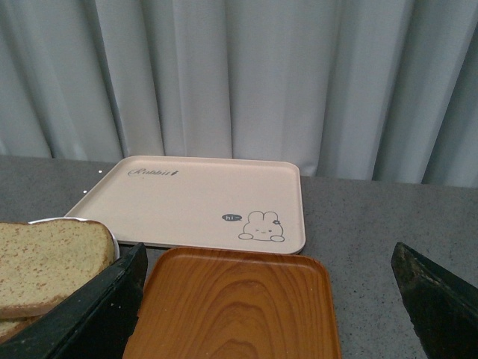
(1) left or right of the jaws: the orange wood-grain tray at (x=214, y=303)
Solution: Easy: left.
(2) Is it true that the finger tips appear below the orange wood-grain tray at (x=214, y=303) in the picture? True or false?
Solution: False.
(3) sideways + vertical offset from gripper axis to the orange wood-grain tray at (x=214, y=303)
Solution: Shift 1.5 inches to the left and 9.0 inches down.
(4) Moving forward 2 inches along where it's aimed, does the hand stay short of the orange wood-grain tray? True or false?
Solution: True
